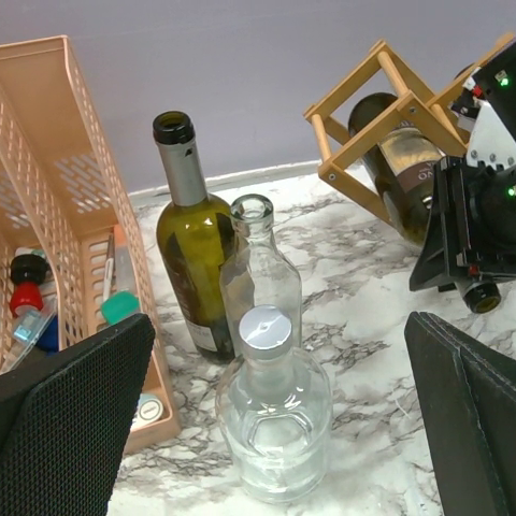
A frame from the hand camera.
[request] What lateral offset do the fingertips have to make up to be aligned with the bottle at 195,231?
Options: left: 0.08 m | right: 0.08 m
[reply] left: 0.08 m
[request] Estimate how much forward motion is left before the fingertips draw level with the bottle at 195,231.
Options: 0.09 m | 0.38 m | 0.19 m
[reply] 0.19 m
